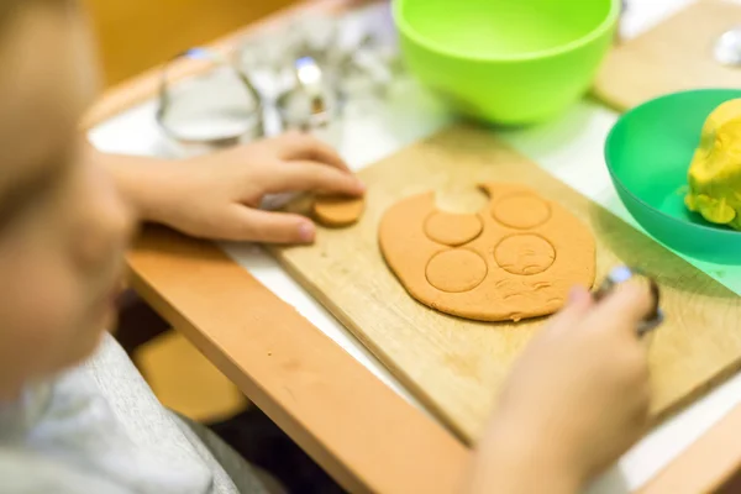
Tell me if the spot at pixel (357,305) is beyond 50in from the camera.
no

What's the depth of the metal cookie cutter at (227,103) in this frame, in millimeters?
957mm

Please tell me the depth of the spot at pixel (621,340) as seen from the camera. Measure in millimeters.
706mm

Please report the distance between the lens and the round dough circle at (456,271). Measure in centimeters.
80.2cm

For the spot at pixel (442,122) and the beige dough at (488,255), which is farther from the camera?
the spot at pixel (442,122)

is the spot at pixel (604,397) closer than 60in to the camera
yes

